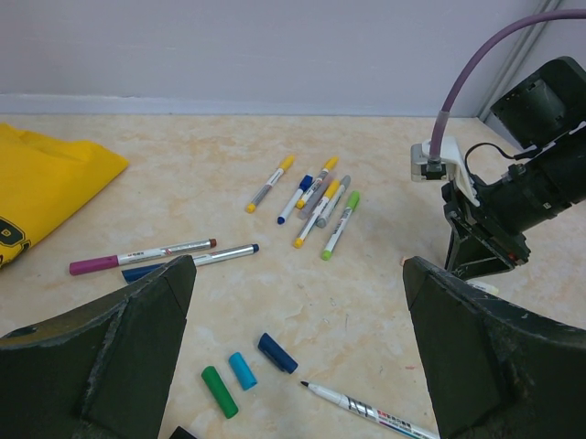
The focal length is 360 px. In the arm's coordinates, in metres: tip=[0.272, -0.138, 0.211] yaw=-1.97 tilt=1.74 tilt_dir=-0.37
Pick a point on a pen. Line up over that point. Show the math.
Pen: at (80, 267)
Going straight down, the gripper lands at: (250, 435)
Error right in the image ≈ -0.178 m
Error up in the image ≈ 0.124 m
Image right, in the arm's axes = (cos(yaw), sin(yaw)) = (cos(-1.97), sin(-1.97)) = (-0.389, -0.921)
Image up, in the arm's axes = (-sin(yaw), cos(yaw)) = (0.921, -0.389)
Move = error right × image right + error up × image up = -0.178 × (-0.389, -0.921) + 0.124 × (0.921, -0.389) = (0.183, 0.116) m
Goal = tip + move = (0.272, -0.138) + (0.183, 0.116) = (0.455, -0.022) m
Length of the move = √(0.183² + 0.116²) = 0.217 m
Lined up to begin with (within 0.02 m)? 0.217 ≥ 0.02, so no
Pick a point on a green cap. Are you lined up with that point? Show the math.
Green cap: at (211, 375)
Going straight down, the gripper lands at: (250, 435)
Error right in the image ≈ -0.038 m
Error up in the image ≈ 0.036 m
Image right, in the arm's axes = (cos(yaw), sin(yaw)) = (cos(-1.97), sin(-1.97)) = (-0.389, -0.921)
Image up, in the arm's axes = (-sin(yaw), cos(yaw)) = (0.921, -0.389)
Move = error right × image right + error up × image up = -0.038 × (-0.389, -0.921) + 0.036 × (0.921, -0.389) = (0.048, 0.021) m
Goal = tip + move = (0.272, -0.138) + (0.048, 0.021) = (0.320, -0.117) m
Length of the move = √(0.048² + 0.021²) = 0.052 m
Lined up (within 0.02 m)? 0.052 ≥ 0.02, so no
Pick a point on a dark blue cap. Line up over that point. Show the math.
Dark blue cap: at (269, 347)
Going straight down, the gripper lands at: (250, 435)
Error right in the image ≈ 0.008 m
Error up in the image ≈ 0.068 m
Image right, in the arm's axes = (cos(yaw), sin(yaw)) = (cos(-1.97), sin(-1.97)) = (-0.389, -0.921)
Image up, in the arm's axes = (-sin(yaw), cos(yaw)) = (0.921, -0.389)
Move = error right × image right + error up × image up = 0.008 × (-0.389, -0.921) + 0.068 × (0.921, -0.389) = (0.060, -0.034) m
Goal = tip + move = (0.272, -0.138) + (0.060, -0.034) = (0.332, -0.172) m
Length of the move = √(0.060² + (-0.034)²) = 0.069 m
Lined up to begin with (within 0.02 m)? 0.069 ≥ 0.02, so no
